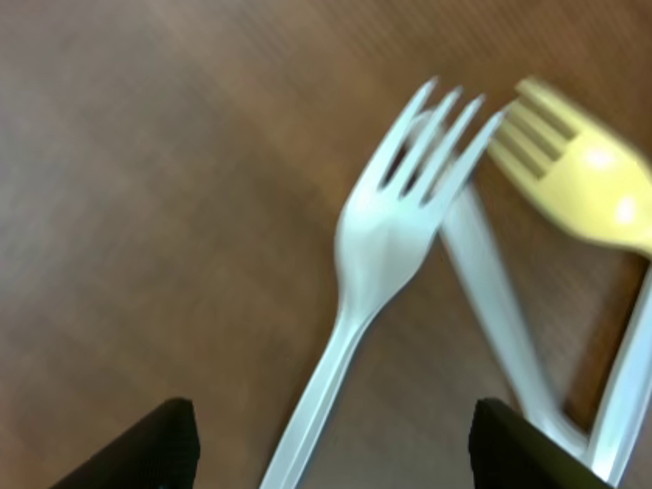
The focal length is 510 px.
Query: Compute the depth of the spot at pixel (649,72) in camera coordinates. (Unit: millimeters)
Result: 132 millimeters
Query: What is the depth value of the spot at pixel (225,173)? (Unit: millimeters)
Result: 140 millimeters
Query: What is the distance between the camera and the spot at pixel (73,252)? (Unit: millimeters)
Result: 147 millimeters
Query: Between the spot at pixel (649,72) and the spot at pixel (342,157), how far is it? (Unit: millimeters)
Result: 86 millimeters
Query: How far away does the spot at pixel (342,157) sit from the point where this was shot? (Unit: millimeters)
Result: 139 millimeters
